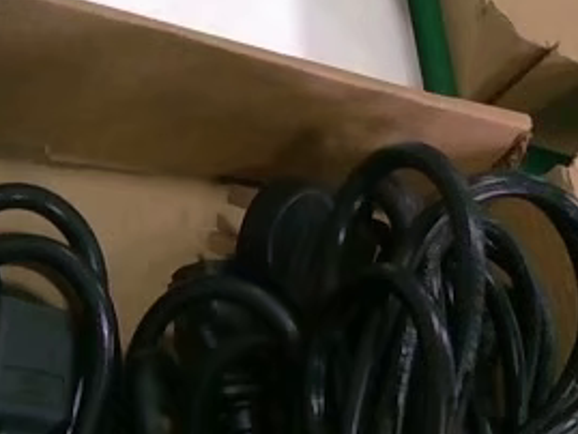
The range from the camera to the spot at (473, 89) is 32 cm.
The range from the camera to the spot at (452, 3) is 33 cm.
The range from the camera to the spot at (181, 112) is 24 cm.
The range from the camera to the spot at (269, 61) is 23 cm.
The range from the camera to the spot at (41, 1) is 20 cm.
